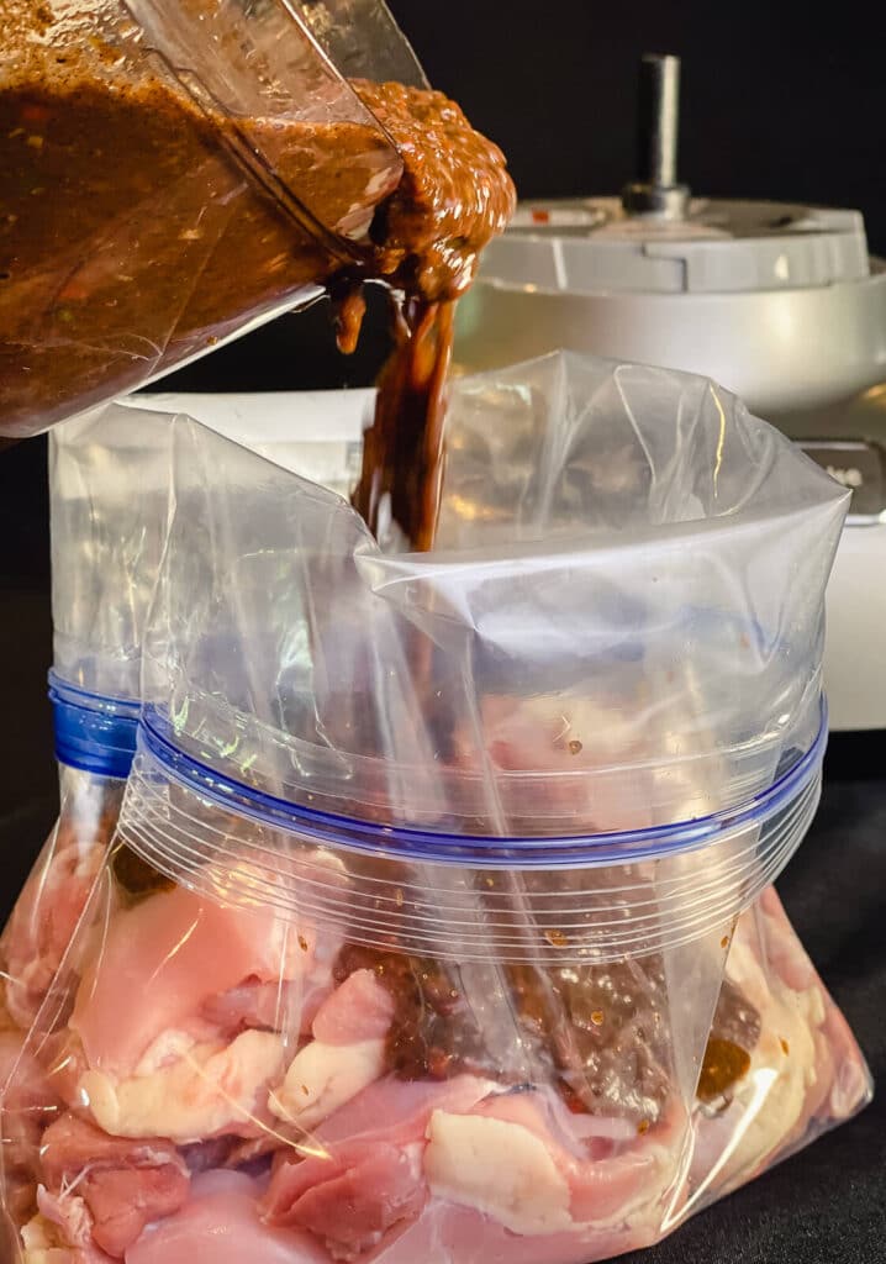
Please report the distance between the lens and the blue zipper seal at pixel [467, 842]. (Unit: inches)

21.2

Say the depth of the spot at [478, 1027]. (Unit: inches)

21.9

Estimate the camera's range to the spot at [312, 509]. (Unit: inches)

21.5

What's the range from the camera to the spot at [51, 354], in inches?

19.8

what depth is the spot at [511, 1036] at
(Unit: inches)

22.0

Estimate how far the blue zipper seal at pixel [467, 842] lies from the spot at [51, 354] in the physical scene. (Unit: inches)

6.3

